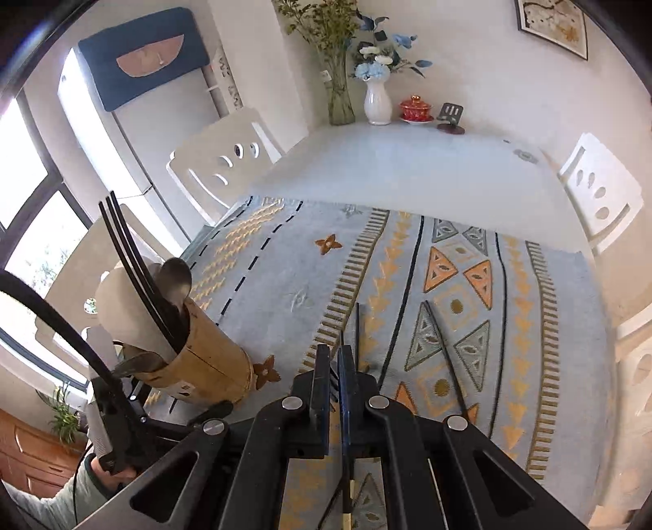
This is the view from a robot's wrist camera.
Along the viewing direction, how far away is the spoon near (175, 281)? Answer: 174 mm.
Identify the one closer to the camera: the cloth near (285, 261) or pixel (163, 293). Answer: Pixel (163, 293).
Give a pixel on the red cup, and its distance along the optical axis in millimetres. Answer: (415, 108), 591 mm
